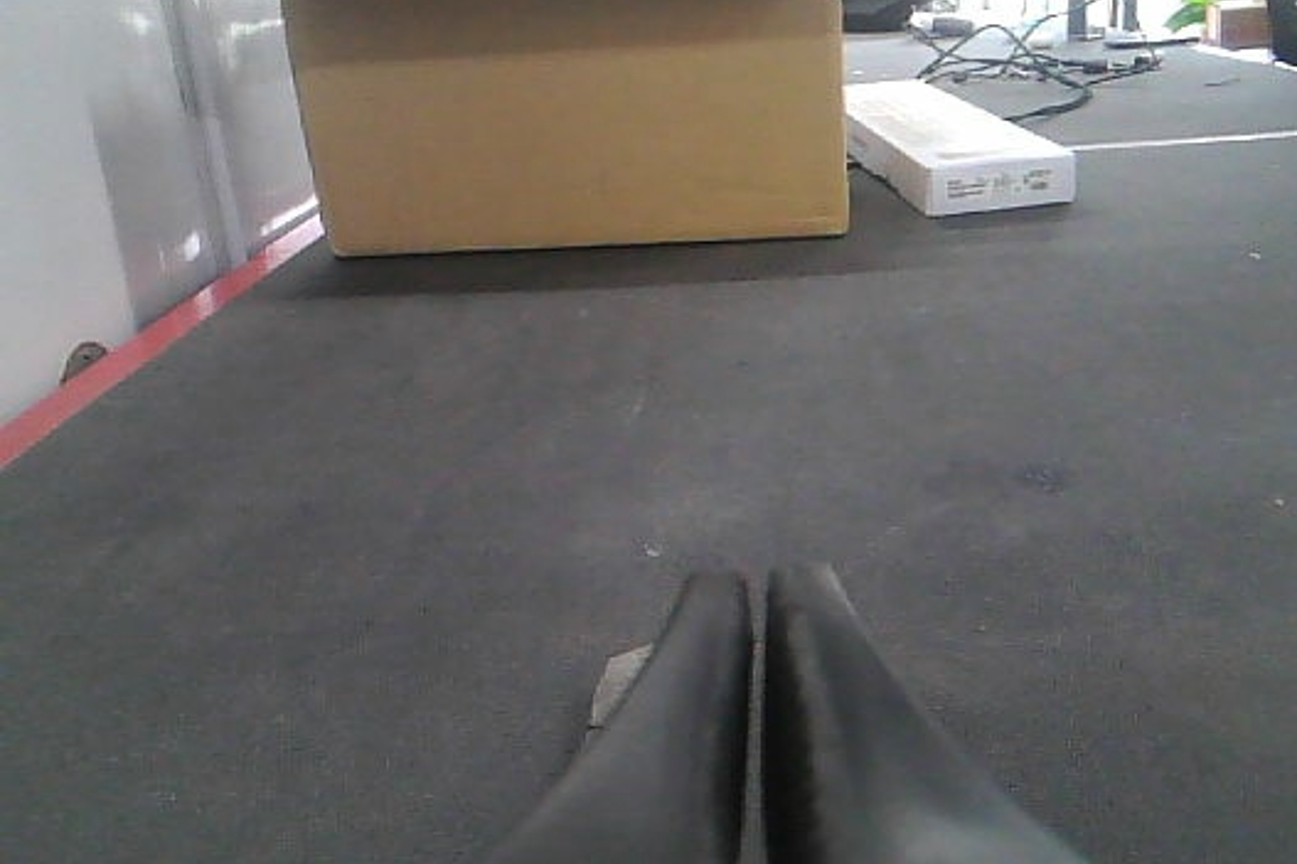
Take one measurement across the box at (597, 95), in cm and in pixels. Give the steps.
Physical size ≈ 44.9 cm
Edges: (302, 109), (840, 85)
Apparent size = sqrt((840 - 302)^2 + (109 - 85)^2) = 539 px
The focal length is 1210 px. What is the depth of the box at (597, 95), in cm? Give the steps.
Depth = focal length * physical size / apparent size = 1210 * 44.9 / 539 = 100.8 cm
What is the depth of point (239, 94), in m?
1.193
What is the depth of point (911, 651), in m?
0.449
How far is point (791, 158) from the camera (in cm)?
102.5
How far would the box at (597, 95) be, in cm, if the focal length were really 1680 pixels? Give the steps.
Depth = focal length * physical size / apparent size = 1680 * 44.9 / 539 = 139.9 cm
